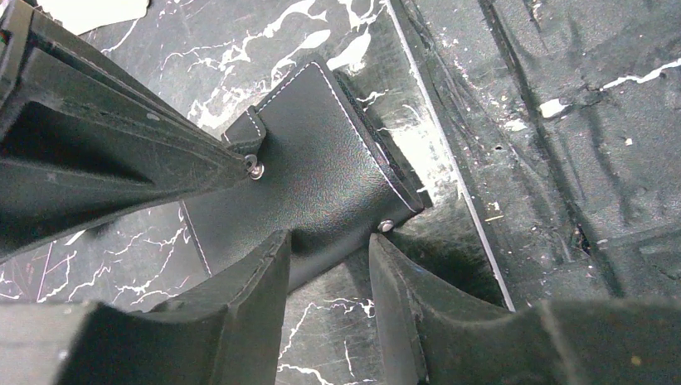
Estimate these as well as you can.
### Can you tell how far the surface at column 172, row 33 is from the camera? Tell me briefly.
Somewhere near 0.204 metres.

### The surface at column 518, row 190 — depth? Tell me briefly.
Looks like 0.143 metres.

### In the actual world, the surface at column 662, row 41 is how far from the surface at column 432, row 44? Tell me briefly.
Looks like 0.076 metres.

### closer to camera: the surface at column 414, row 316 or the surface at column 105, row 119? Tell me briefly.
The surface at column 414, row 316 is the nearer one.

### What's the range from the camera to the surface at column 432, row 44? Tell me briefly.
The depth is 0.156 metres.

